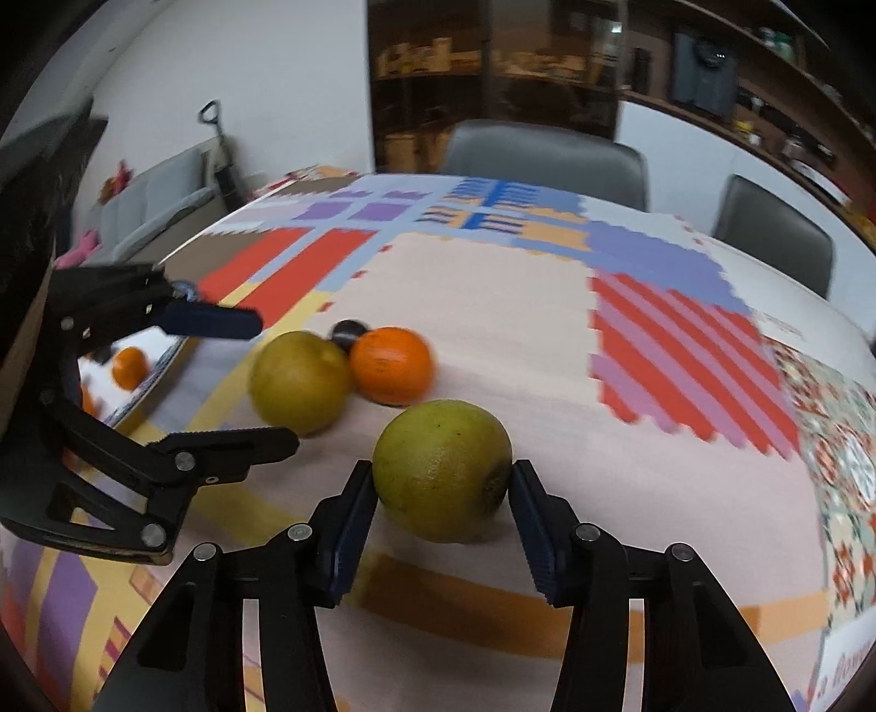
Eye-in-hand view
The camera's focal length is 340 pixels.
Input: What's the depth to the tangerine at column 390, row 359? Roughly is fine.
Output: 0.15 m from the camera.
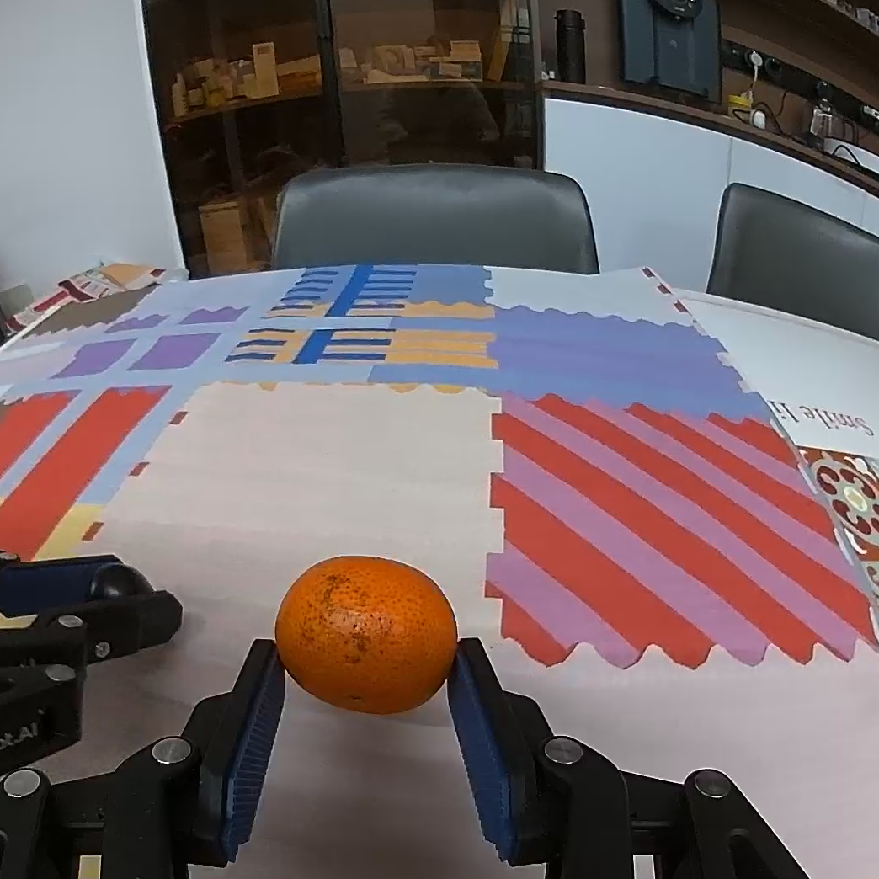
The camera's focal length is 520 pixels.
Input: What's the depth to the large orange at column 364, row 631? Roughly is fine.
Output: 0.10 m from the camera.
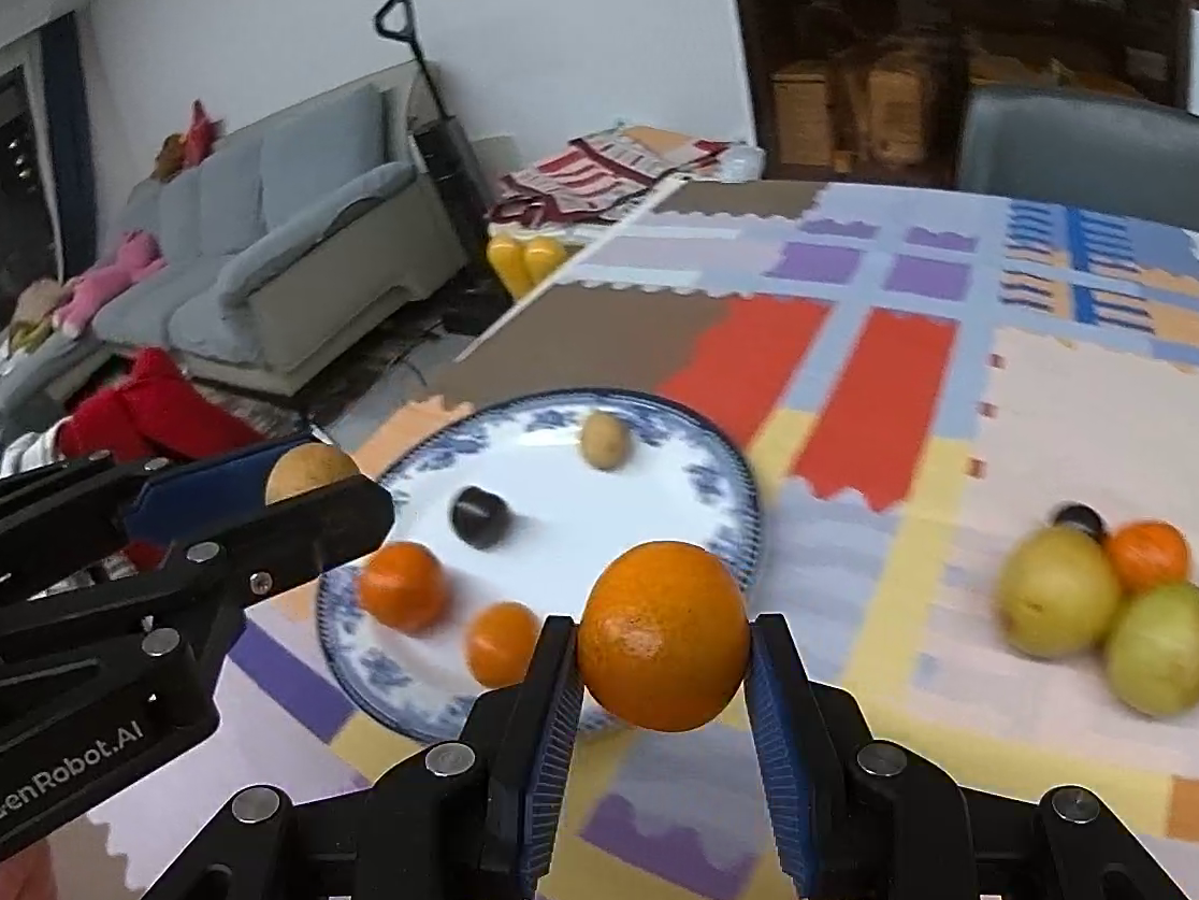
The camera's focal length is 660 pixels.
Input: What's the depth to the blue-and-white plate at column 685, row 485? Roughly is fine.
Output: 0.32 m from the camera.
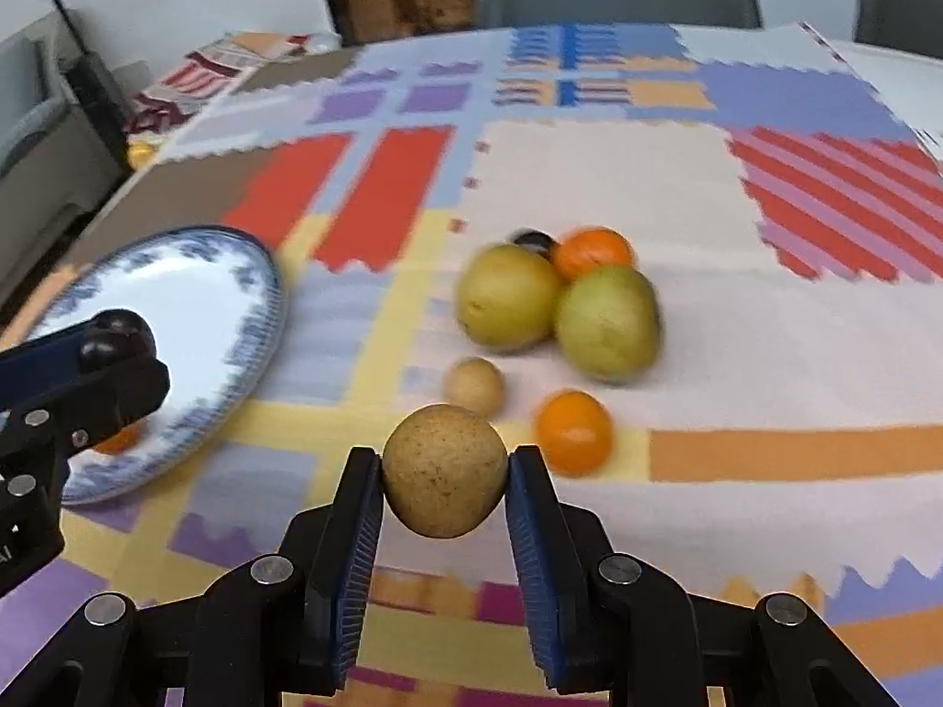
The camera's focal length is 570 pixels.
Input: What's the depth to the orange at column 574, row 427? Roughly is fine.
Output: 0.20 m from the camera.
